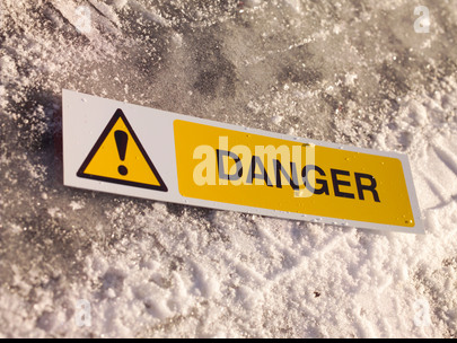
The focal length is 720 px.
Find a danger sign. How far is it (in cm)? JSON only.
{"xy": [233, 168], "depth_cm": 57.8}
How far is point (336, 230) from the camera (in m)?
0.596
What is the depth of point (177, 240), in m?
0.557
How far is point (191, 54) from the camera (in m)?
0.637
